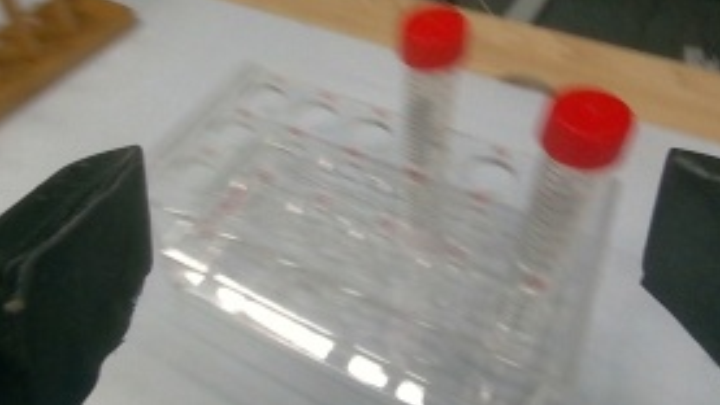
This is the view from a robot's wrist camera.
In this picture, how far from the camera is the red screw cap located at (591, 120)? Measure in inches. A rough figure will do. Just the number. 5
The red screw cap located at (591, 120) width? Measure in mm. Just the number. 18
